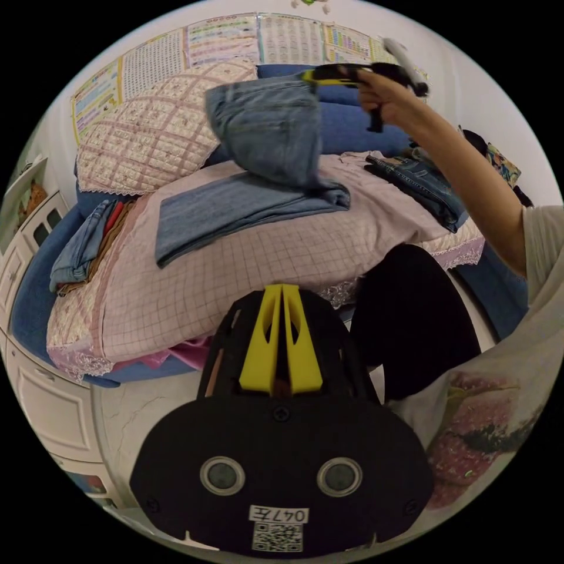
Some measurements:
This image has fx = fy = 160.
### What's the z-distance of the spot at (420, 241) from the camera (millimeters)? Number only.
987

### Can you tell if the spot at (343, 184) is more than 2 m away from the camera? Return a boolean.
False

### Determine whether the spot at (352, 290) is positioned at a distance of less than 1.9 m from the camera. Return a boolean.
True

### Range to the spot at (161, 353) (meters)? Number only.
0.66

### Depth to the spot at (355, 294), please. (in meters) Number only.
1.00

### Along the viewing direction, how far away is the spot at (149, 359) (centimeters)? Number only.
64

